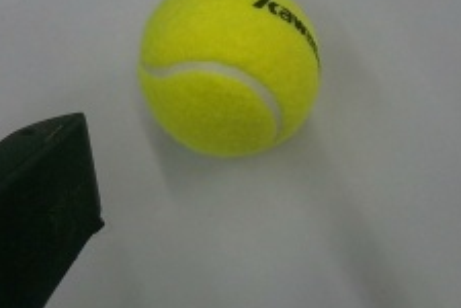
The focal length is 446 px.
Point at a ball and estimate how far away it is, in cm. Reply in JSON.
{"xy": [228, 62], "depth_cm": 13.5}
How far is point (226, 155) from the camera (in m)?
0.161
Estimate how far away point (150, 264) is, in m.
0.175
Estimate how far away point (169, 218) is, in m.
0.181
